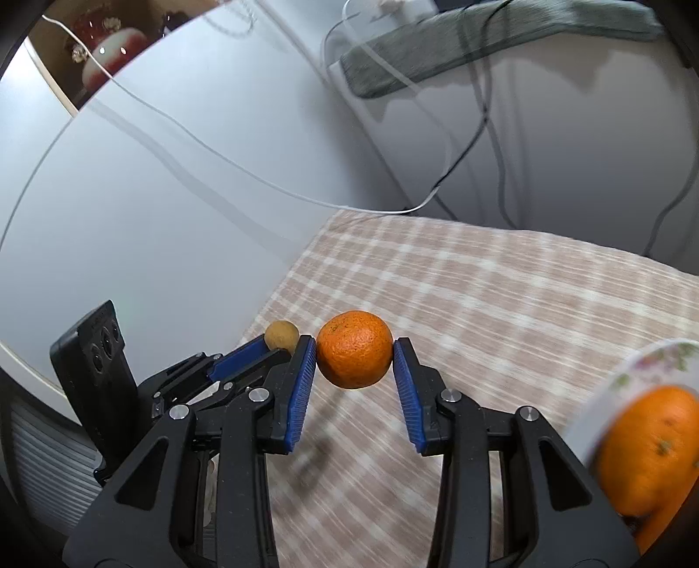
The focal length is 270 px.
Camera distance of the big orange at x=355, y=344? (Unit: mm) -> 108 millimetres, roughly.
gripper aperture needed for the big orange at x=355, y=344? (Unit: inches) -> It measures about 1.3 inches.
